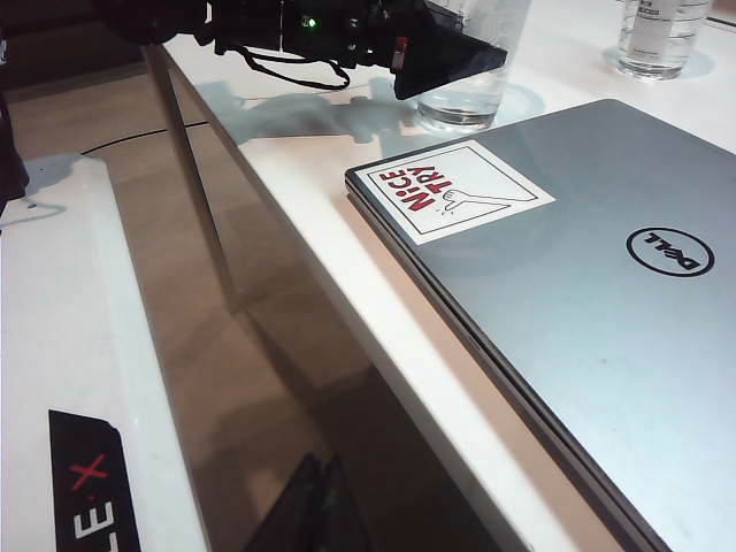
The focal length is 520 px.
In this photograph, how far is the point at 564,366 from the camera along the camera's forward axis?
0.707ft

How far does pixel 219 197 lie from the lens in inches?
63.30

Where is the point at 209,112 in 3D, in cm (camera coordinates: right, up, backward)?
(-14.9, 14.7, -47.4)

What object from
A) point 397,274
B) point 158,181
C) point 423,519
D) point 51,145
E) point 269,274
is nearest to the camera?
point 397,274

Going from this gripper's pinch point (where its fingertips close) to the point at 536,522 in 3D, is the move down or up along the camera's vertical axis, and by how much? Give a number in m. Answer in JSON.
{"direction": "down", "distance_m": 0.052}

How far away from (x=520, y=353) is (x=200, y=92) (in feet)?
1.347

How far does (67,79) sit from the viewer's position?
2.443 meters

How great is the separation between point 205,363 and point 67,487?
0.956 metres

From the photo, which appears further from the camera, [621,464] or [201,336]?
[201,336]

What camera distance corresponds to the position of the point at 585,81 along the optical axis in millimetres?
492

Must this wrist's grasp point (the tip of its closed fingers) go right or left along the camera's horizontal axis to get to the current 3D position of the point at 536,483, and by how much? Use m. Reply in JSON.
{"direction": "right", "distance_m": 0.070}

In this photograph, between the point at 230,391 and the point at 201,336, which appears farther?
the point at 201,336

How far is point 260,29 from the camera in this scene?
14.15 inches

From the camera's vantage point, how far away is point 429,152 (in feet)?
1.176

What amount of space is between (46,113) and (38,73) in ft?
1.194

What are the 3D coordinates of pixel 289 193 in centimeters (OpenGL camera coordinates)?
(-5.9, 5.5, -35.9)

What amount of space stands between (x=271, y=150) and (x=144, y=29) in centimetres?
11.5

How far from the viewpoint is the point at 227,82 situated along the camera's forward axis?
51.4 centimetres

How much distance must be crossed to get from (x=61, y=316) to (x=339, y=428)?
77.1 cm

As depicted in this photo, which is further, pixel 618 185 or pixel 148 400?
pixel 618 185

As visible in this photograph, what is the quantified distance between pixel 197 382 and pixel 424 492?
20.25 inches

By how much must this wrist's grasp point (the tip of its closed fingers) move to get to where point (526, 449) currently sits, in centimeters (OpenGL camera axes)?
(6.9, -3.3, -11.4)

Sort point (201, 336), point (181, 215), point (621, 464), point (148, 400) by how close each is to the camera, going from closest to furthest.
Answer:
point (621, 464), point (148, 400), point (201, 336), point (181, 215)

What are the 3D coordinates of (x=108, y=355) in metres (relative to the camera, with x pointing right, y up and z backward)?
(-0.128, -0.039, -0.254)

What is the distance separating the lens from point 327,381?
42.26 inches

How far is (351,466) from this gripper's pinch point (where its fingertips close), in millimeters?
891

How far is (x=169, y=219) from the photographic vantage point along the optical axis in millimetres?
1539
